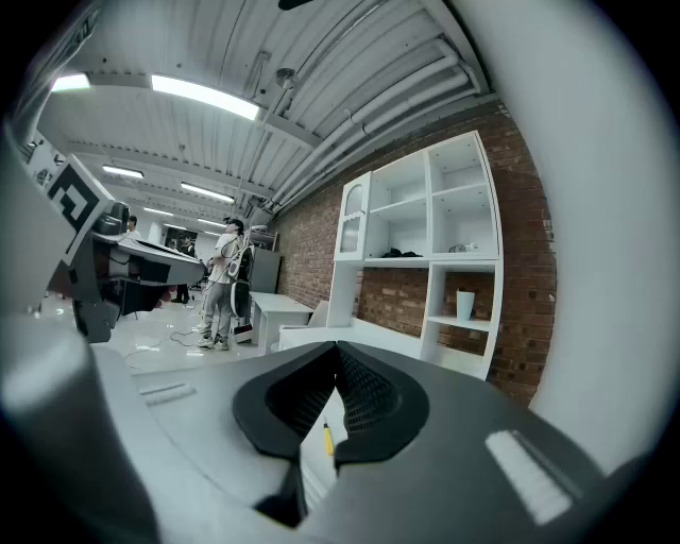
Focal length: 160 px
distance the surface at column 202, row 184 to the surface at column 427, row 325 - 13.9 feet
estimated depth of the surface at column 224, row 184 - 8.2 feet
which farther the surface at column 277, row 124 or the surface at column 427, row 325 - The surface at column 277, row 124
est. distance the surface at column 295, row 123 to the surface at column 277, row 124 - 0.8 feet
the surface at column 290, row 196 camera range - 8.5 feet
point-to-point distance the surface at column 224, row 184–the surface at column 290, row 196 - 4.6 feet
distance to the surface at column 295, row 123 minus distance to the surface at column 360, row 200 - 1.3 feet
